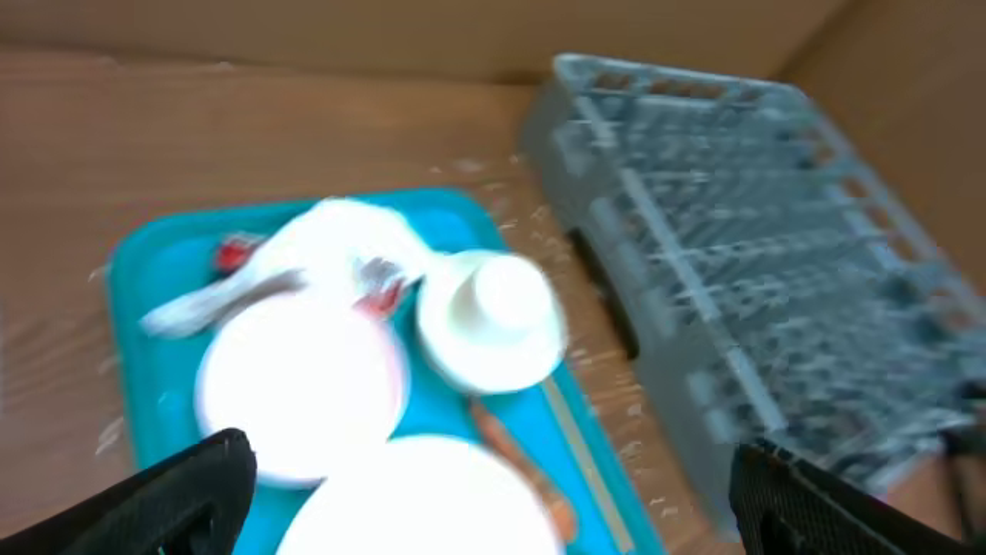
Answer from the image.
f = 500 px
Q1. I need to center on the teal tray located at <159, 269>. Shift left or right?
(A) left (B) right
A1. A

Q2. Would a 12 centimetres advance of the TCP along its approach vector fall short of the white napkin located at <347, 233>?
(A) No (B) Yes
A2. B

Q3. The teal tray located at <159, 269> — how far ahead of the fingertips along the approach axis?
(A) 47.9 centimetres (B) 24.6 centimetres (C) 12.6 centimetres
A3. B

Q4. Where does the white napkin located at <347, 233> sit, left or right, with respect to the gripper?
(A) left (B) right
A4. A

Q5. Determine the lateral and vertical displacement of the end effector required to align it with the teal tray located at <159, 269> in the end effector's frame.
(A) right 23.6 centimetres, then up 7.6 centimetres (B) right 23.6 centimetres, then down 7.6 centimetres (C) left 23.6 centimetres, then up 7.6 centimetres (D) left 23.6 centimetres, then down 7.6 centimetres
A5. D

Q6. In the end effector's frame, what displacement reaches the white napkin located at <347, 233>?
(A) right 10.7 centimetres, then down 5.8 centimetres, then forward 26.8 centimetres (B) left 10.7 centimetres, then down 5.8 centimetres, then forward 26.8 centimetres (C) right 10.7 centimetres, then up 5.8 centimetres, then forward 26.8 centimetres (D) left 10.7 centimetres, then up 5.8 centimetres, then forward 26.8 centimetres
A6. B

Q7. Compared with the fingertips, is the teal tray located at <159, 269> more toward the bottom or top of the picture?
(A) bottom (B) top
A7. B

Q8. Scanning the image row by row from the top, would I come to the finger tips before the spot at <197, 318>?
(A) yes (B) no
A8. B

